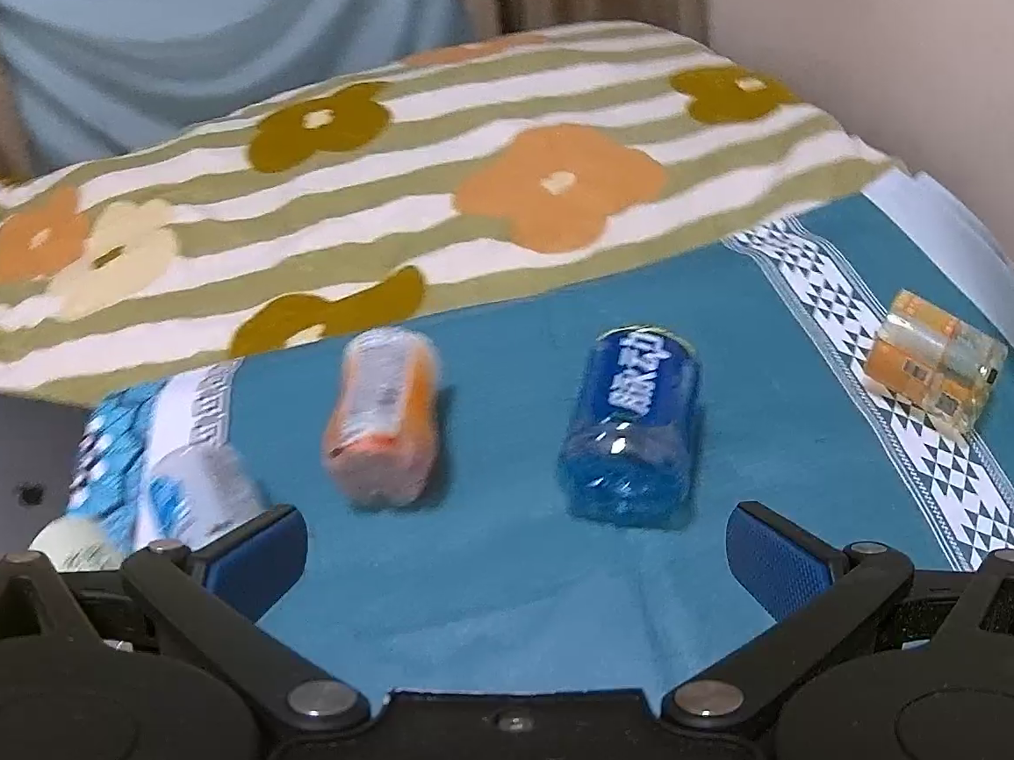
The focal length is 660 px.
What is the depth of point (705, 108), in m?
0.971
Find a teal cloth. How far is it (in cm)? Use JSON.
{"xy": [513, 586], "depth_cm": 32.0}
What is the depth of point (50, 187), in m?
1.065
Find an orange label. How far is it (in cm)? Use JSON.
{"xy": [924, 375], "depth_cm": 32.5}
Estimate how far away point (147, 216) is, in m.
0.946
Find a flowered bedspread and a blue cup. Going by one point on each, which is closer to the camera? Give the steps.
Flowered bedspread: pixel (372, 191), depth ≈ 91.4 cm
Blue cup: pixel (631, 428), depth ≈ 30.0 cm
Comparison: 30.0 < 91.4
Closer: blue cup
